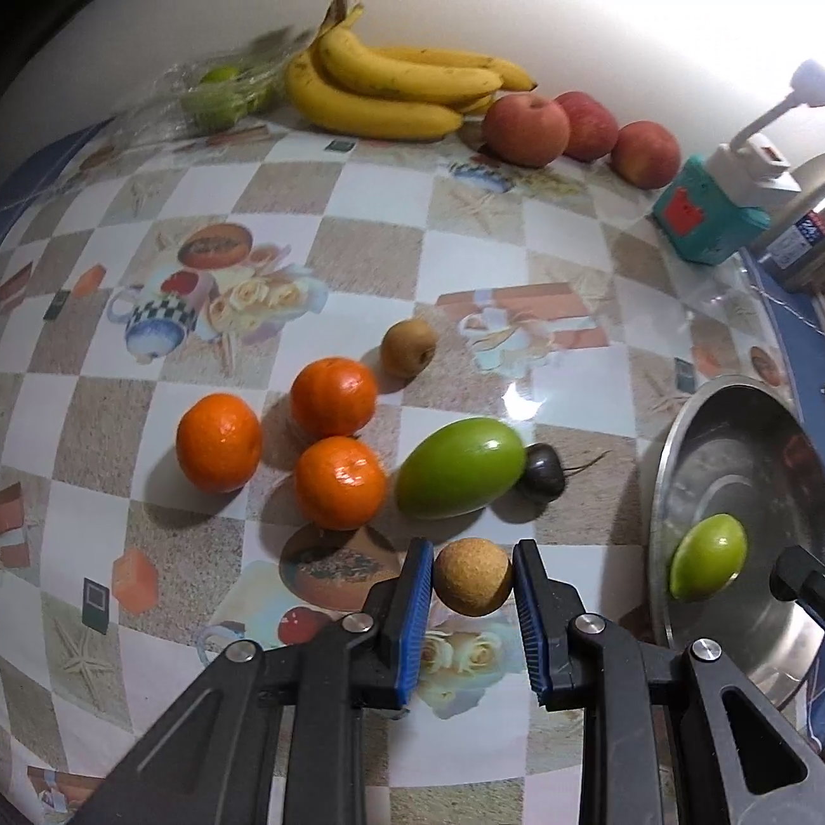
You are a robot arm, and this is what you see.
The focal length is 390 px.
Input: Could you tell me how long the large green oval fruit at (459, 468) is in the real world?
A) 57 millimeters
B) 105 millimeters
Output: A
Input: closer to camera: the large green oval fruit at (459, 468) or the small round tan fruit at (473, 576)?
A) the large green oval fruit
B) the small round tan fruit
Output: B
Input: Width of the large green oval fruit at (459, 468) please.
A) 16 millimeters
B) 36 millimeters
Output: B
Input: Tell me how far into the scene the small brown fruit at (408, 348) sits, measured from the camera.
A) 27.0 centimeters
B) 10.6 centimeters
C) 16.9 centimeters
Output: C
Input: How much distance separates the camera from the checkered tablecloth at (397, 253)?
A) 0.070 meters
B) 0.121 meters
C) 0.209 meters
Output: C
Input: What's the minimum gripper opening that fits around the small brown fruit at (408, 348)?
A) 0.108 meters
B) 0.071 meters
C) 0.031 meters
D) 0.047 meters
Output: C
